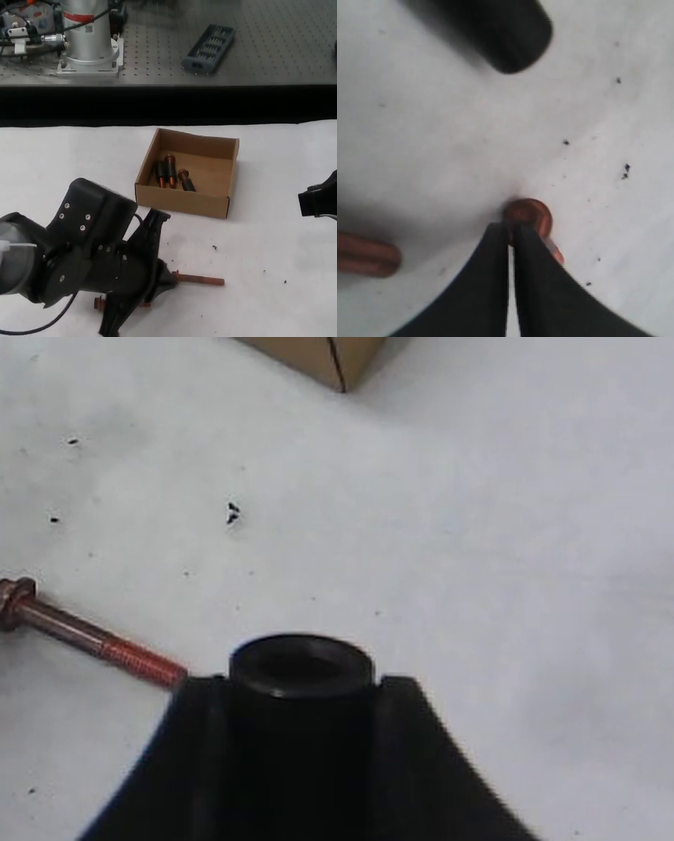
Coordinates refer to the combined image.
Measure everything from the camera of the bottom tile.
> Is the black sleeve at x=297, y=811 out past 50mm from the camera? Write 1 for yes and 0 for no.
1
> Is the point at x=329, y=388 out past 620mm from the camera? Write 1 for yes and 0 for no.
0
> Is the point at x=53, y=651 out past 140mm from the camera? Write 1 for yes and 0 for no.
1
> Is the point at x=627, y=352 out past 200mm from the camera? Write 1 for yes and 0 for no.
1
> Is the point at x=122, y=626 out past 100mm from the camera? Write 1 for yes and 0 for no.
1
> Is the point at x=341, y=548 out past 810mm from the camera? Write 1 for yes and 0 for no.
0
